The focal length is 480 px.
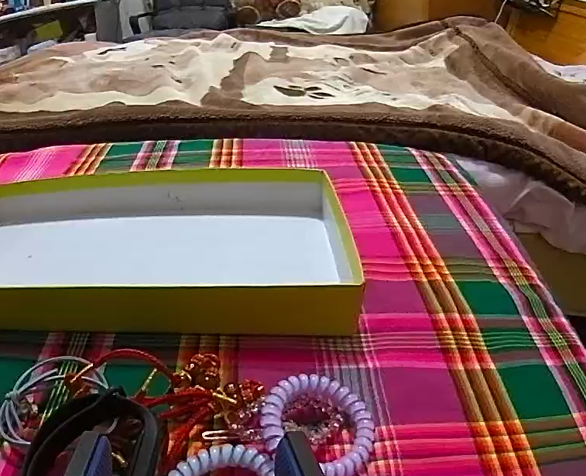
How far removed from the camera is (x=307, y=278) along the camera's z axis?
0.296 metres

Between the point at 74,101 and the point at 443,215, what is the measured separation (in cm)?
77.6

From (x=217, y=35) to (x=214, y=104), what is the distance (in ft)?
3.450

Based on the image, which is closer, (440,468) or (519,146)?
(440,468)

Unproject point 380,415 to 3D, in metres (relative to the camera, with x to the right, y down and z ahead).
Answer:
(0.043, 0.080, 0.209)

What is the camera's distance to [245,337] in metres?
0.247

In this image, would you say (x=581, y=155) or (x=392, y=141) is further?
(x=581, y=155)

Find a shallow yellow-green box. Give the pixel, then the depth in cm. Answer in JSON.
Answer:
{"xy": [131, 310], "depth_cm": 23.2}

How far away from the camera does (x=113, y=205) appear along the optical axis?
1.174ft

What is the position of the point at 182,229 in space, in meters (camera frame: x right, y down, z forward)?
(-0.079, -0.007, 0.338)

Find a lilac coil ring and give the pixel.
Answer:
[364,426]

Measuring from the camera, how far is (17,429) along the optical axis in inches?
6.83

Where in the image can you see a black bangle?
[145,473]

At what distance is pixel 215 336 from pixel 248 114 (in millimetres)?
454

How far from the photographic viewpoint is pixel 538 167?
0.639m

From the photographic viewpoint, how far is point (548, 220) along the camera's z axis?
26.01 inches

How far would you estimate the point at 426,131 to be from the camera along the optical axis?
0.634 metres

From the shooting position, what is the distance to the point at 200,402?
199mm

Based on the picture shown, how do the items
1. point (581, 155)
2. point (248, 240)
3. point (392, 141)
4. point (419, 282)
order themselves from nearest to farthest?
point (419, 282) < point (248, 240) < point (392, 141) < point (581, 155)

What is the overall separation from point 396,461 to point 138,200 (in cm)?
27.1
